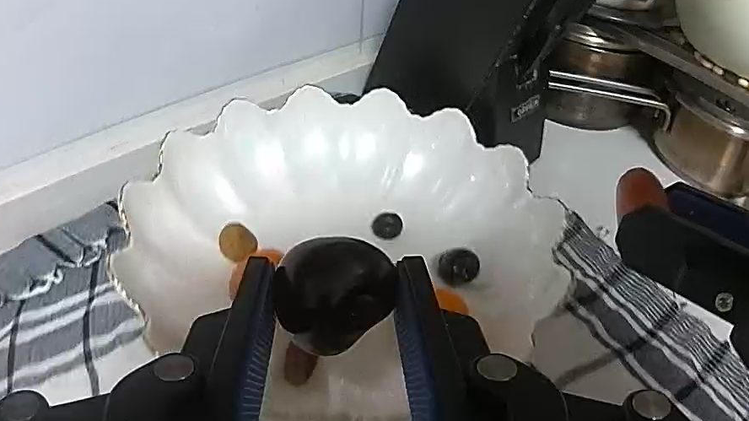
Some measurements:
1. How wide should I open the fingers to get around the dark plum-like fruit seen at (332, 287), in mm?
Approx. 28mm
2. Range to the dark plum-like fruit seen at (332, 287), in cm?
Approx. 10.8cm
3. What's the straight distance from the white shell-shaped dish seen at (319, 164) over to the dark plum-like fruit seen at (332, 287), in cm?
Approx. 30.8cm
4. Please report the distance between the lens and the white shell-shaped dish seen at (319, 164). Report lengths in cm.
Approx. 41.6cm
